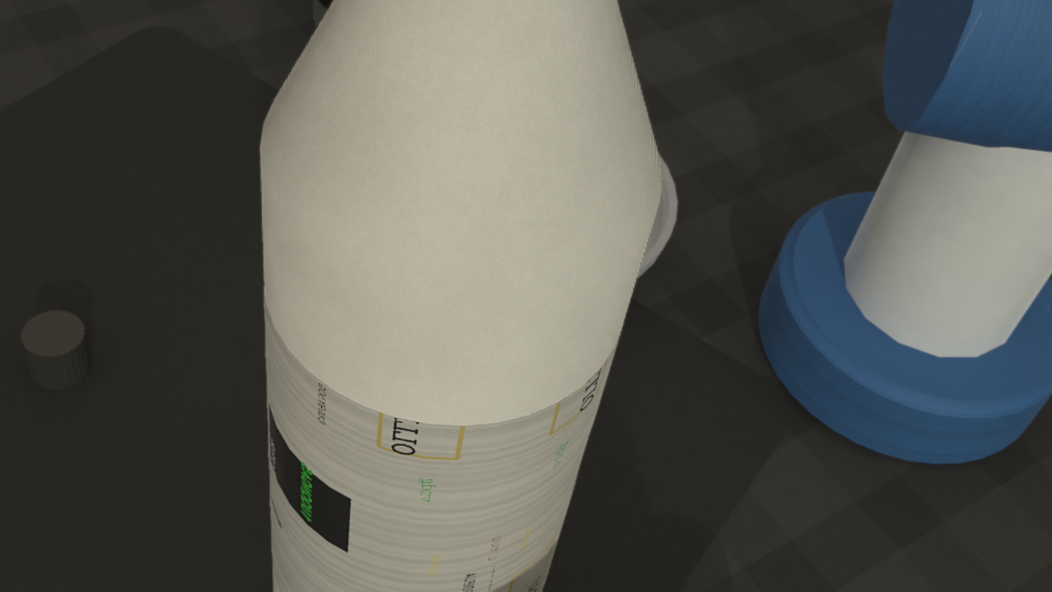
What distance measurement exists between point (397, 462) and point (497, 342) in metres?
0.042

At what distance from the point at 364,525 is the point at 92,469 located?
0.521 feet

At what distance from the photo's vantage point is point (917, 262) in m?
0.405

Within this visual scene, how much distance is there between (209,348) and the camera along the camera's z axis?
1.408 feet

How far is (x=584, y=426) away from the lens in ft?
0.879

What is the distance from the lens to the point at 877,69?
23.27 inches

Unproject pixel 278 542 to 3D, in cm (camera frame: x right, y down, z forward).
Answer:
(-6.2, 6.2, 31.2)

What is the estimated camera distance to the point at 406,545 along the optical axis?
0.893 feet

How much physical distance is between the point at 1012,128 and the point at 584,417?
6.40 inches

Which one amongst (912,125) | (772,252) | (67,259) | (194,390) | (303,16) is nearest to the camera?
(912,125)

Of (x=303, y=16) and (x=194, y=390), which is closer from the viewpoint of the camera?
(x=194, y=390)

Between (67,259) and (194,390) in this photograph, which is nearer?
(194,390)

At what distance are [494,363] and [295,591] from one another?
121mm

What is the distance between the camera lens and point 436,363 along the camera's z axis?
224mm

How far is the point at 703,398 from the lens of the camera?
17.49 inches

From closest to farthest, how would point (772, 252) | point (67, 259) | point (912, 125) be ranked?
point (912, 125) < point (67, 259) < point (772, 252)

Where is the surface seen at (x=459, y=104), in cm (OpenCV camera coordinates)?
(-1.0, -3.0, 19.7)

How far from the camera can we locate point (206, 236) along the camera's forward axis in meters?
0.463

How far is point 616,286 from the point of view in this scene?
230 mm

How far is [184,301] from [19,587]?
0.117 m

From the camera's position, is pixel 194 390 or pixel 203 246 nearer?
pixel 194 390

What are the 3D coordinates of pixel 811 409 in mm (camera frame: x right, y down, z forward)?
(100, 40, 441)

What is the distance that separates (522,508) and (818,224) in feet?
0.753
